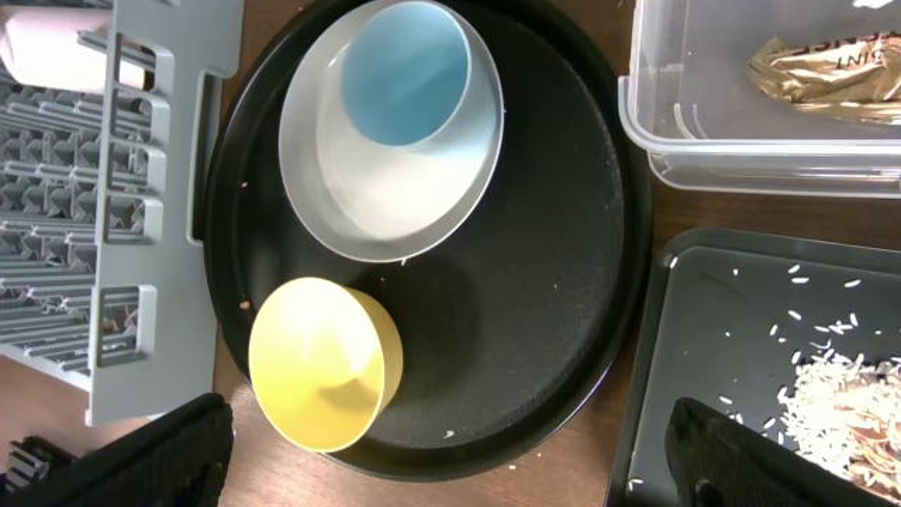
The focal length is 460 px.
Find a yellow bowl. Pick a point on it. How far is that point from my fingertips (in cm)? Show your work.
Where the fingertips would meet: at (445, 420), depth ≈ 9.5 cm
Yellow bowl: at (323, 362), depth ≈ 36.4 cm
Ahead = object depth − fingertip depth = 36.4 − 9.5 = 26.9 cm
Right of the fingertips ≈ -9.8 cm
Down from the fingertips ≈ 5.3 cm
Distance = √(ahead² + right² + down²) = √(26.9² + (-9.8)² + 5.3²) = 29.1 cm
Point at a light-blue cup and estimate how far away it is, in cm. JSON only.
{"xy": [408, 71], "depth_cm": 27.2}
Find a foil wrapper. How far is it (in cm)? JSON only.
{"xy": [825, 71], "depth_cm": 21.9}
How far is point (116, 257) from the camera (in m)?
0.349
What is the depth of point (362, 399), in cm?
34.9
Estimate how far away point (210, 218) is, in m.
0.400
